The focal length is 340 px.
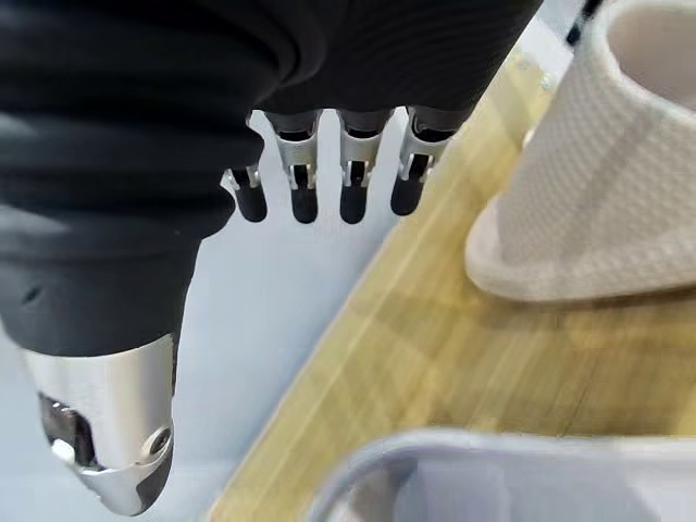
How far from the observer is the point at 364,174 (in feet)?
0.49

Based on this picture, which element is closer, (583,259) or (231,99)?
(231,99)

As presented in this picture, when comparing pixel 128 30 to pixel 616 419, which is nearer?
pixel 128 30

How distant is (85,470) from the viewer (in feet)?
0.23

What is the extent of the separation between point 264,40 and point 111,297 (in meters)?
0.04

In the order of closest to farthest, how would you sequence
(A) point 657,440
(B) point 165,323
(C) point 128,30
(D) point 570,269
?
(C) point 128,30 → (B) point 165,323 → (A) point 657,440 → (D) point 570,269

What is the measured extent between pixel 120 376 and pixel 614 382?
0.20 m

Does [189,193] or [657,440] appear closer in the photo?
[189,193]

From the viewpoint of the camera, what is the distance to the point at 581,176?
0.508ft

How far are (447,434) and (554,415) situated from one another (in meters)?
0.06

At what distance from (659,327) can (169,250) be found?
21.3cm

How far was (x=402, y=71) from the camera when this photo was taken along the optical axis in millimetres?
70

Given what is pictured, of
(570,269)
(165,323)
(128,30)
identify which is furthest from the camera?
(570,269)

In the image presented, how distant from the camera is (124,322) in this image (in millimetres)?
58

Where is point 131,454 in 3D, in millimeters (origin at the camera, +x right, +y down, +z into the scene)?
(-41, 36, 71)

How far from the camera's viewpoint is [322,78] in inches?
2.73

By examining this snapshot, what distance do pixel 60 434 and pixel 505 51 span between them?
0.378 ft

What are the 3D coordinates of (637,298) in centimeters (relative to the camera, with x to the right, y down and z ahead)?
(15.5, 1.1, 17.4)

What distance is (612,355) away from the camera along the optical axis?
16.8 centimetres

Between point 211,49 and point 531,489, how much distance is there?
18.4cm

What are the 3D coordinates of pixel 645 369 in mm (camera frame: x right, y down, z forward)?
(145, 42, 158)

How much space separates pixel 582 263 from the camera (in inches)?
6.72

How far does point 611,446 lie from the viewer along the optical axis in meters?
0.13
